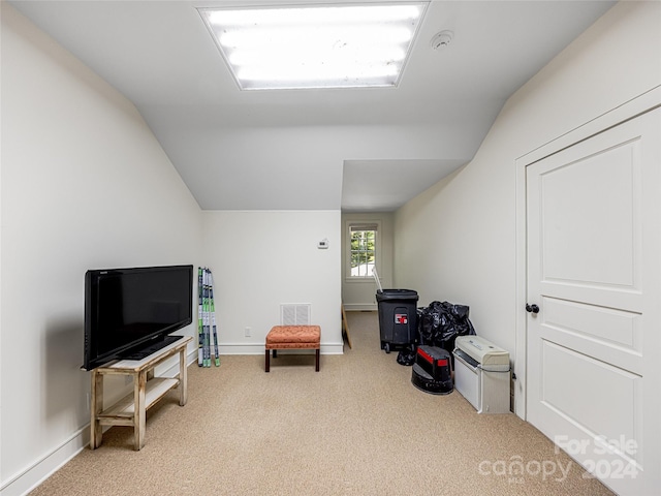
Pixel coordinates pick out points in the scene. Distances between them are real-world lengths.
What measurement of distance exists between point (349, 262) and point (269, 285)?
295 centimetres

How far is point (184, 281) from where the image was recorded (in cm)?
234

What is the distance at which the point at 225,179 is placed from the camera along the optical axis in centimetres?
289

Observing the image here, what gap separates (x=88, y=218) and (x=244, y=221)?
5.45 ft

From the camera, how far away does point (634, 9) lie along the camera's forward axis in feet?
4.02

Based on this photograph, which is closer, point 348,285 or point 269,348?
point 269,348

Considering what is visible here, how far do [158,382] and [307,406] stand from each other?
123 centimetres

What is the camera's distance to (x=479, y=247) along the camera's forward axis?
251cm

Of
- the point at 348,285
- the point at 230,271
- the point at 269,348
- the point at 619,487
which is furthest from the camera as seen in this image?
the point at 348,285

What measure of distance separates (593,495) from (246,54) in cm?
329

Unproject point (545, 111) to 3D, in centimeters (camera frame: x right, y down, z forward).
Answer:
(151, -96, 175)

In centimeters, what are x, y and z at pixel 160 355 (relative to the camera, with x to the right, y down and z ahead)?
(-124, 79, 182)

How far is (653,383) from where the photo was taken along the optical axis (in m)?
1.20

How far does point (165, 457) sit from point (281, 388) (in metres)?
1.02

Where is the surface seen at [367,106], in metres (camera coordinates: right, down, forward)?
(0.32, -1.23, 2.18)

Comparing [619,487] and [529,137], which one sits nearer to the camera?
[619,487]

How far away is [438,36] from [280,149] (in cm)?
163

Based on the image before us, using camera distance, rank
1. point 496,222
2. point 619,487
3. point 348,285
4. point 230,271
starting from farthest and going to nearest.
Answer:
point 348,285, point 230,271, point 496,222, point 619,487

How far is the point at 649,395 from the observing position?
1.21 meters

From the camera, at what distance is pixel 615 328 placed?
53.7 inches

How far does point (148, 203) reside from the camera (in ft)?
7.57

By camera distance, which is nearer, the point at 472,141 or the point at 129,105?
the point at 129,105

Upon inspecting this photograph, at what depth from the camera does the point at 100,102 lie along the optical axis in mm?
1830
